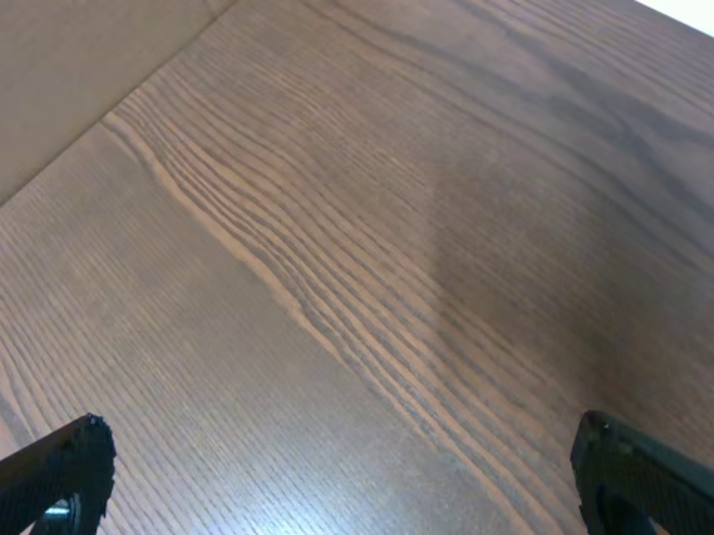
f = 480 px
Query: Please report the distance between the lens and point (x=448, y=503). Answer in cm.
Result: Looks like 27.5 cm.
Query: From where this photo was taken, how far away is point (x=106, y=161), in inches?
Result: Its depth is about 15.2 in.
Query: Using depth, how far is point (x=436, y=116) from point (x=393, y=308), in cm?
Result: approx 15.1 cm
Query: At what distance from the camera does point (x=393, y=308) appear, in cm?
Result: Roughly 31.6 cm.
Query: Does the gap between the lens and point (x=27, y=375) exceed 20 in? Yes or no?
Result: no
